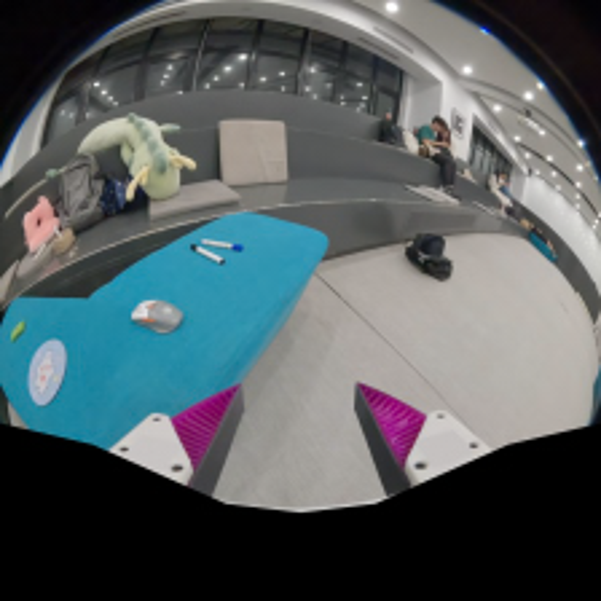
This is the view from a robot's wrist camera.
From the viewpoint of this photo, the blue mat at pixel (189, 309) is 474 mm away.
From where the picture was taken, the surface at (465, 355) is about 1042 mm away.
Measured from the camera, the surface at (363, 275) is 1507 mm away.
From where the picture was taken, the surface at (406, 183) is about 2381 mm away.
